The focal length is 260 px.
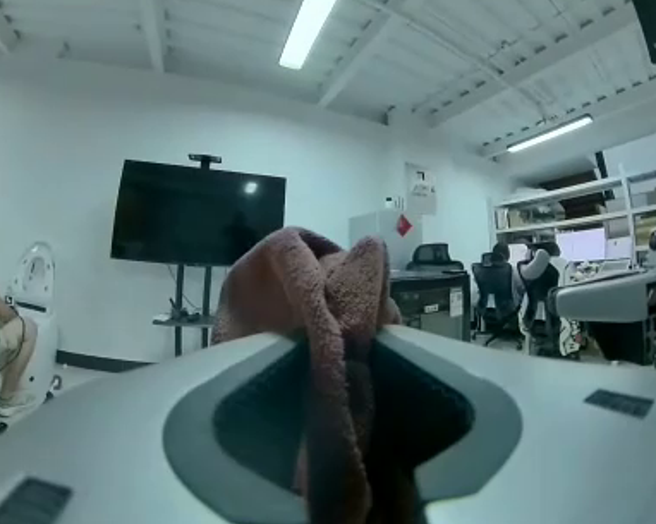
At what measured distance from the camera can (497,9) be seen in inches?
59.69

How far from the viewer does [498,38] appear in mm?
1914

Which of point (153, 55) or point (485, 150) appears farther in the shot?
point (485, 150)

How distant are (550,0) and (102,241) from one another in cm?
542.9

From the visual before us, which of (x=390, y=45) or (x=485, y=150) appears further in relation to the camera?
(x=485, y=150)

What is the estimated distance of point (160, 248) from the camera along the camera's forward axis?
2183 millimetres

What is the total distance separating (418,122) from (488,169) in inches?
90.32

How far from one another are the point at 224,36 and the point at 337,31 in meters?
1.343

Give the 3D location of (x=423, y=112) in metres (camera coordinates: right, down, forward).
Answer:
(1.688, -2.570, 3.852)

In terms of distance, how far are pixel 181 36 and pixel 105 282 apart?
9.660ft

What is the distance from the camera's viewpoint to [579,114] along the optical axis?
116.19 inches

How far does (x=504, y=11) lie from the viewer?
1513mm

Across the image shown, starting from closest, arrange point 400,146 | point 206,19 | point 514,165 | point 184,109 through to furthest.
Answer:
1. point 206,19
2. point 184,109
3. point 400,146
4. point 514,165

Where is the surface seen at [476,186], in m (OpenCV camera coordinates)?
(3.083, -1.455, 4.717)

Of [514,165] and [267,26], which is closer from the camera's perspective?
[267,26]

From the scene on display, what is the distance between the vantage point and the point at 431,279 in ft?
3.367

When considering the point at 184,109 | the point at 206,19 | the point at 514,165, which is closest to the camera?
the point at 206,19

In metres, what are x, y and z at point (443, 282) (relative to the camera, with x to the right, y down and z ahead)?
(0.482, 0.100, 1.050)

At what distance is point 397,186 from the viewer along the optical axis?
3802 mm

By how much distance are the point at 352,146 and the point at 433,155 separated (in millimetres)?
1610

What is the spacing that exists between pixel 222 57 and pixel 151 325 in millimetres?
3327

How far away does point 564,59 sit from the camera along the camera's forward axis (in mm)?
1772

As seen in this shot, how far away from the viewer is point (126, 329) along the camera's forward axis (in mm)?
2533
